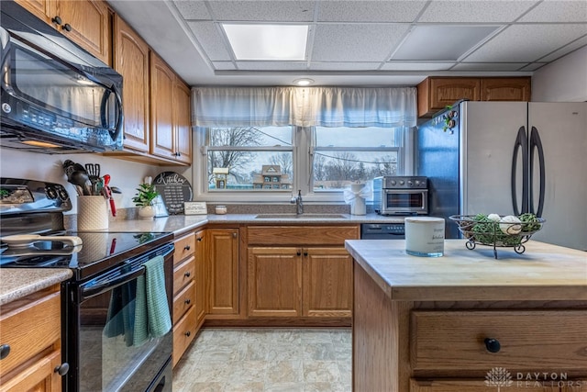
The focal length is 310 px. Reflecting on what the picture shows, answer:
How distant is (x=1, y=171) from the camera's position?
55.4 inches

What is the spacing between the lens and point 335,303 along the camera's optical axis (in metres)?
2.52

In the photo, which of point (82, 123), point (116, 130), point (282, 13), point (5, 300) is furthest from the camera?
point (282, 13)

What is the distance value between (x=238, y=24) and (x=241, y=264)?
1748 millimetres

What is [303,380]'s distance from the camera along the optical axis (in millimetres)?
1856

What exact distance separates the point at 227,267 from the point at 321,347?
94 centimetres

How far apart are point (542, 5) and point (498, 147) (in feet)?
2.83

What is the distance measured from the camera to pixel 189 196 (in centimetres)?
303

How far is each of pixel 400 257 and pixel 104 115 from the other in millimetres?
1450

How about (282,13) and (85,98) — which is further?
(282,13)

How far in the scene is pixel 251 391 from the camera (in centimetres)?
176

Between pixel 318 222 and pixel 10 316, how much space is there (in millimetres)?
1976

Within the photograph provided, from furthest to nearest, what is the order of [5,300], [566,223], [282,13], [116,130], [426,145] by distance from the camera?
[426,145]
[566,223]
[282,13]
[116,130]
[5,300]

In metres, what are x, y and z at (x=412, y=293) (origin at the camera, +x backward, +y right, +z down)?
(-0.71, 0.27, 0.22)

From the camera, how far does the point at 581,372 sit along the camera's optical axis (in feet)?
2.49

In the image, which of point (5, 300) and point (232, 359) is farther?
point (232, 359)

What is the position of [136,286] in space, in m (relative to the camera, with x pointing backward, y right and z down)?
(-1.30, -0.66, 0.38)

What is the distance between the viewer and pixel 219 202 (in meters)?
3.16

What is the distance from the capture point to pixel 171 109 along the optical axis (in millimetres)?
2533

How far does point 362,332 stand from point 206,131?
102 inches

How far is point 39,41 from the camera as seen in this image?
1.10 m

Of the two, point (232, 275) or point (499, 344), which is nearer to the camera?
point (499, 344)

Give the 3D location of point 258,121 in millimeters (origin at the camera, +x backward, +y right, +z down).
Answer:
(-2994, -341, -717)
